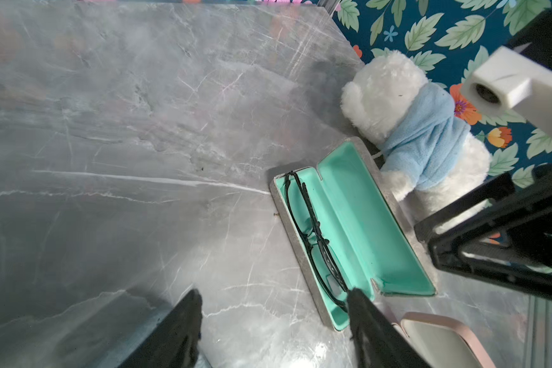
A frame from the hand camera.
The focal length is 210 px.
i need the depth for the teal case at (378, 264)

about 238 millimetres

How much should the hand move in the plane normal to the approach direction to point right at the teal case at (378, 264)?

right by 108 millimetres, down by 100 millimetres

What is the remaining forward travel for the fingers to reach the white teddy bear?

about 241 millimetres

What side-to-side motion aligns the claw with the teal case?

right by 108 millimetres

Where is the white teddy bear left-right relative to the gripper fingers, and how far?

right by 135 millimetres

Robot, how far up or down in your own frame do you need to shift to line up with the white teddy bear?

up by 58 millimetres

